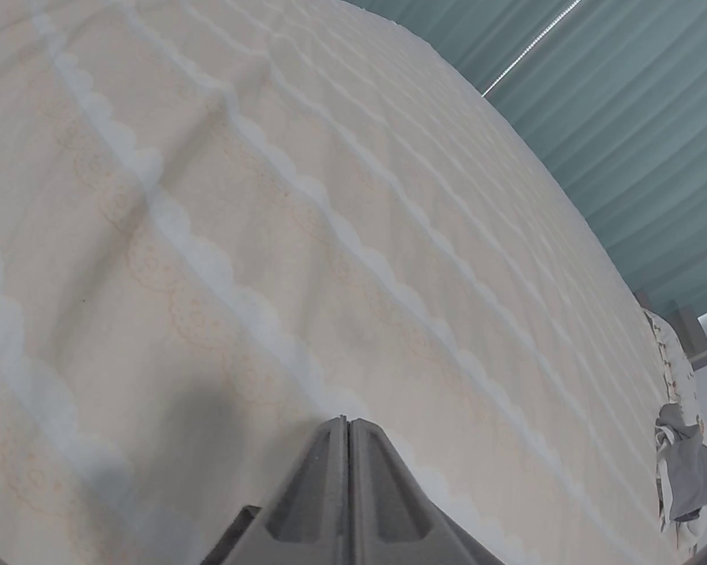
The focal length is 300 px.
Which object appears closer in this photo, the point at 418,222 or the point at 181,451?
the point at 181,451

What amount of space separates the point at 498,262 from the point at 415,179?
4.40 inches

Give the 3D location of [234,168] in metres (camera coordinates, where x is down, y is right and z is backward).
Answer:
(-0.060, -0.063, -0.145)

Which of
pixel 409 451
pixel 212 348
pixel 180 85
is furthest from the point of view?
pixel 180 85

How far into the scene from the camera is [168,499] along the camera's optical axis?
0.236 feet

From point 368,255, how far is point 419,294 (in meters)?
0.040

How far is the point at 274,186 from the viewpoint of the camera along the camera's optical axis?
0.154 m

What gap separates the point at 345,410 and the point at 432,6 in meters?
1.661

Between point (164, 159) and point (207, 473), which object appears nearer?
point (207, 473)

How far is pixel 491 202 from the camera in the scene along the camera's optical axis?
1.095 ft

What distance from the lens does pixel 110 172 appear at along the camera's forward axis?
0.102m

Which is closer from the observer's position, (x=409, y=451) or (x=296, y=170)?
(x=409, y=451)

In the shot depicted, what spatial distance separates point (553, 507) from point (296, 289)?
0.778 feet

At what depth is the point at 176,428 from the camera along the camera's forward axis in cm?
8.4

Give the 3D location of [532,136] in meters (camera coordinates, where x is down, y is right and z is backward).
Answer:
(-0.670, 0.837, -1.177)

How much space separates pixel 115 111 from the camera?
115 millimetres

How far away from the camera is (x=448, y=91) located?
1.867ft

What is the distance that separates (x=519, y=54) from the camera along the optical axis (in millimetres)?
999

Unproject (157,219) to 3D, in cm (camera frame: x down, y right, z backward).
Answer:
(-2.6, -8.2, -10.9)

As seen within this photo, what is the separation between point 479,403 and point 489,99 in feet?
4.864

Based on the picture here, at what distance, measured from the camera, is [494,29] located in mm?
986

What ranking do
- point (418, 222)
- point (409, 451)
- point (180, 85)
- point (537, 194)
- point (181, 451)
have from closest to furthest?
1. point (181, 451)
2. point (409, 451)
3. point (180, 85)
4. point (418, 222)
5. point (537, 194)

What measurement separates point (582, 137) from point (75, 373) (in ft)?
5.368
